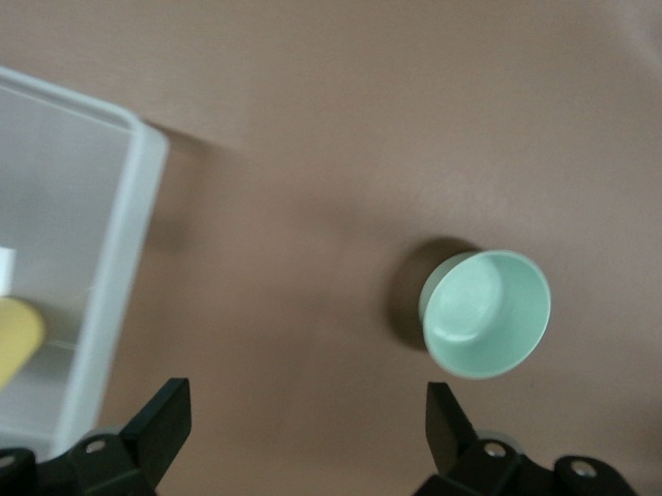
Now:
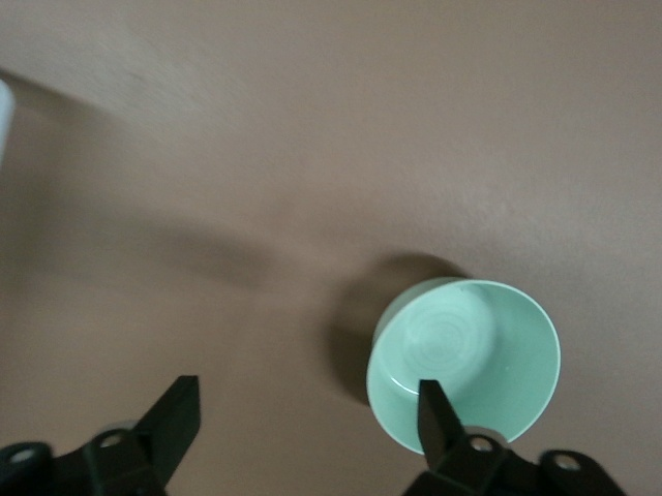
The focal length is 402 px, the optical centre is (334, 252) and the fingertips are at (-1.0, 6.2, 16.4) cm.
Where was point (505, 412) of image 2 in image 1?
[513, 344]
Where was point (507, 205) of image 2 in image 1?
[507, 199]
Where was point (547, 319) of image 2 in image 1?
[540, 276]
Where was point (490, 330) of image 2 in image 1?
[500, 287]
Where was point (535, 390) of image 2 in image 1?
[533, 326]
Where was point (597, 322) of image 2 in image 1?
[573, 278]
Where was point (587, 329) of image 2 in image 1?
[566, 283]
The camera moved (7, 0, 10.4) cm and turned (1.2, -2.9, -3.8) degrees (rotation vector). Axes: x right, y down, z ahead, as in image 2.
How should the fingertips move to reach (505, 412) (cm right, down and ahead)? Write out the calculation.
In image 1: (513, 344)
Lens distortion: small
Without the rotation = (513, 344) rotated by (-1.2, 2.9, 3.8) degrees = (532, 368)
Shift in y = 368 − 412 = -44 px
Pixels from centre = 368 − 252 = 116 px
Depth = (focal length × move down − pixels from centre × move ahead) / shift = (402 × 0 − 116 × 10.4) / (-44) = (0 − 1206.4) / (-44) = -1206.4 / (-44) = 27.4 cm
Right of the camera ≈ 11.8 cm
Down from the camera ≈ 11.1 cm
From the fingertips = (right, down, depth) − fingertips = (11.8, 11.1, 27.4) − (-1.0, 6.2, 16.4) = (12.8, 4.9, 11.0) cm
If I closed now, would that point be between the fingertips? no
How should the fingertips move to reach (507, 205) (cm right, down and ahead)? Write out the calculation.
In image 1: (507, 199)
Lens distortion: small
Without the rotation = (507, 199) rotated by (-1.2, 2.9, 3.8) degrees = (534, 219)
Shift in x = 534 − 507 = 27 px
Pixels from centre = 534 − 334 = 200 px
Depth = (focal length × move right − pixels from centre × move ahead) / shift = (402 × 7 − 200 × 10.4) / 27 = (2814 − 2080) / 27 = 734 / 27 = 27.2 cm
Right of the camera = (x − centre x) × depth / focal length = (507 − 334) × 27.2 / 402 = 11.7 cm
Down from the camera = (y − centre y) × depth / focal length = (205 − 252) × 27.2 / 402 = -3.2 cm
From the fingertips = (right, down, depth) − fingertips = (11.7, -3.2, 27.2) − (-1.0, 6.2, 16.4) = (12.7, -9.4, 10.8) cm
If I closed now, would that point be between the fingertips? no
